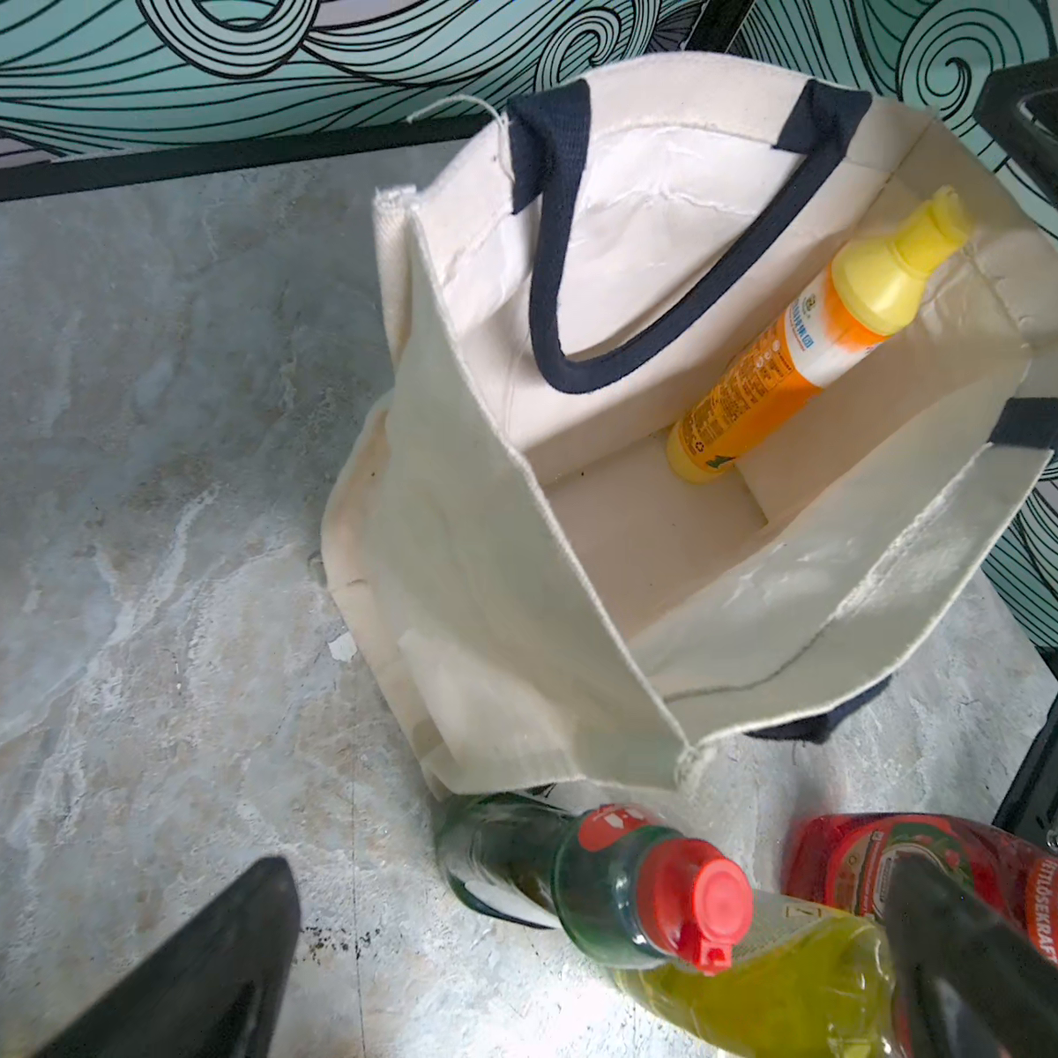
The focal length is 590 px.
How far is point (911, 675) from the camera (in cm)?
52.0
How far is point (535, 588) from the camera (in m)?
0.150
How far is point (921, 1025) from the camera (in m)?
0.085
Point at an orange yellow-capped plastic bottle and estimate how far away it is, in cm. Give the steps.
Location: (861, 299)
Edge pixels: (792, 302), (846, 371)
Size in pixels = sqrt((846 - 792)^2 + (371 - 302)^2) = 88 px
Real size ≈ 5.0 cm
Depth = focal length * real size / size in pixels = 590 * 5.0 / 88 = 33.5 cm
